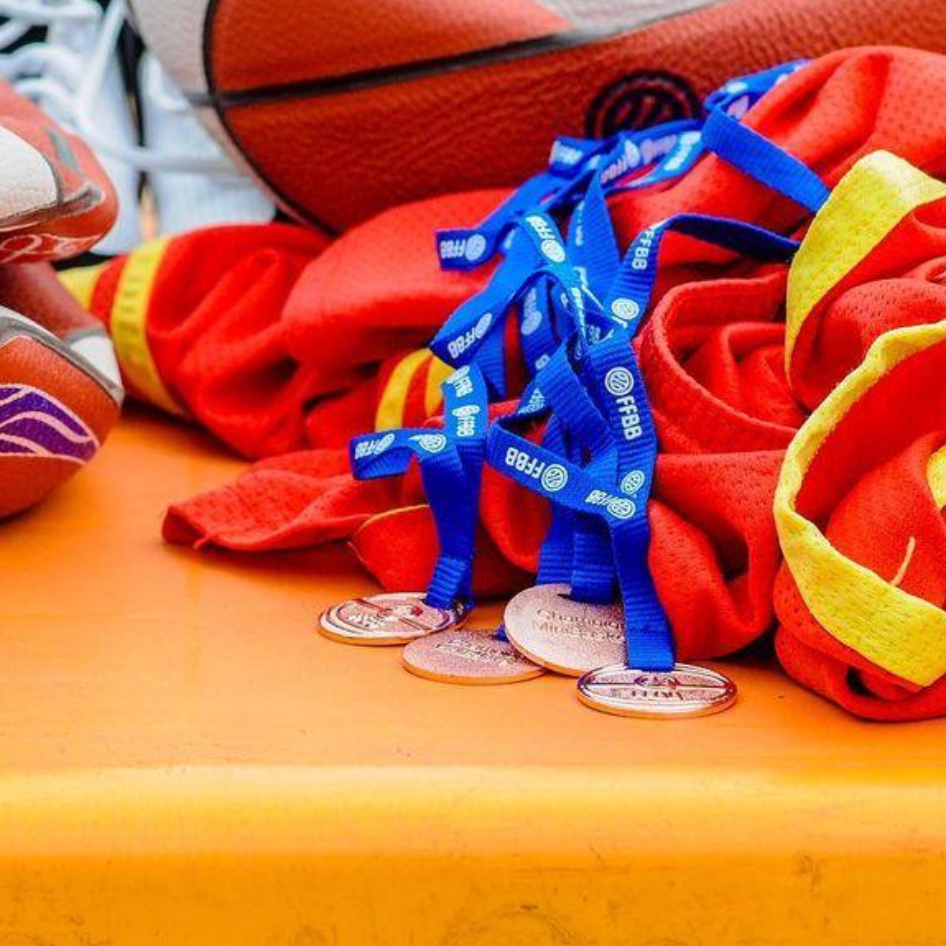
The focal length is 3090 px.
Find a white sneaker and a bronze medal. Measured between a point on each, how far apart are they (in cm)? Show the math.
White sneaker: at (50, 46), depth ≈ 119.0 cm
Bronze medal: at (658, 691), depth ≈ 85.8 cm
Difference across the image ≈ 27.4 cm
Depth difference = 119.0 - 85.8 = 33.2 cm
Straight-line distance = √(difference across the image² + depth difference²) = √(27.4² + 33.2²) = 43.0 cm
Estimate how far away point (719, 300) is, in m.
0.924
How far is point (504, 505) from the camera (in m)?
0.908
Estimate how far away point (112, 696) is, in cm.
87.5
